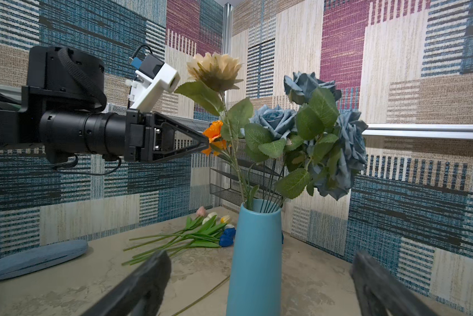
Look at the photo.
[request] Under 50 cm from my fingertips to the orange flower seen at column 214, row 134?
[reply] yes
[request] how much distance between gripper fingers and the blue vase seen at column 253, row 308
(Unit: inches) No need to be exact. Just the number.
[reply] 10
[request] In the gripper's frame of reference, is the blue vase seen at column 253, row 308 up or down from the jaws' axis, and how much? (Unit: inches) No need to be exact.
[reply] down 10
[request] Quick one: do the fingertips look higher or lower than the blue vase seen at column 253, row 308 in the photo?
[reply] higher
